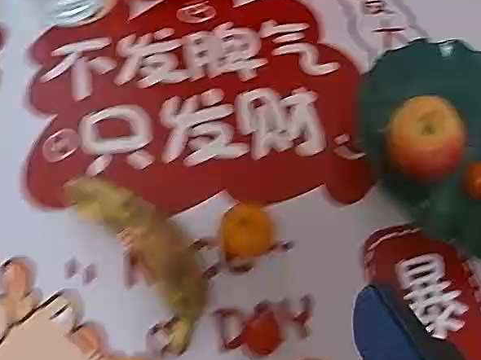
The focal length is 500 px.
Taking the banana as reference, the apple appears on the right side in the photo.
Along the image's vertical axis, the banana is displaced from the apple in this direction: down.
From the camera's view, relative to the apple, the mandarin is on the left.
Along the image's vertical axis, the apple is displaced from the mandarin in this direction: up.
